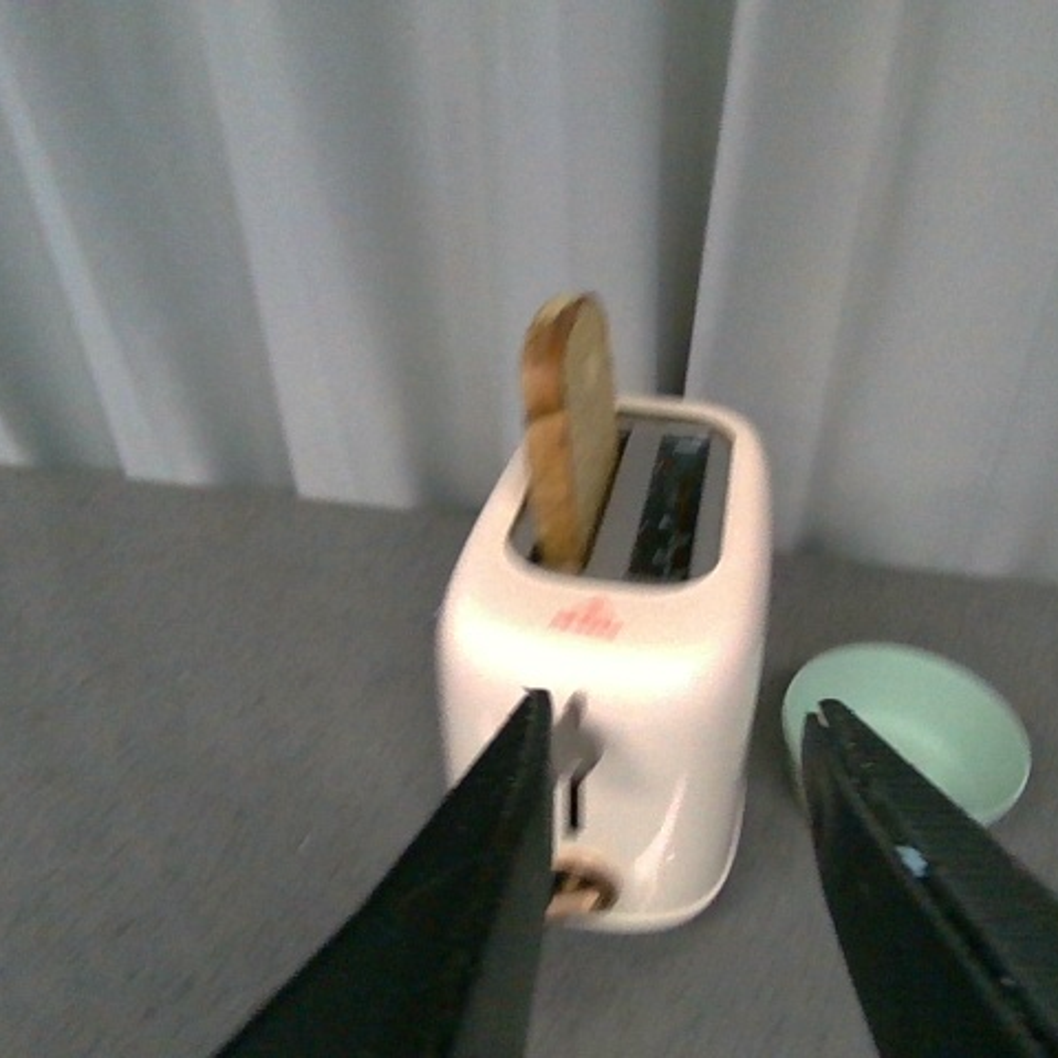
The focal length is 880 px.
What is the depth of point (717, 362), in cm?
56.5
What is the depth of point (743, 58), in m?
0.454
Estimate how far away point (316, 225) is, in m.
0.556
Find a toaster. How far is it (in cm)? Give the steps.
Location: (642, 644)
Edges: (438, 643), (758, 677)
Size in pixels = √((758 − 438)² + (677 − 643)²) = 322 px
True size ≈ 12.2 cm
Depth = focal length × true size / size in pixels = 880 × 12.2 / 322 = 33.3 cm
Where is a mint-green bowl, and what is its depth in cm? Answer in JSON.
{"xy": [935, 710], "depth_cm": 48.7}
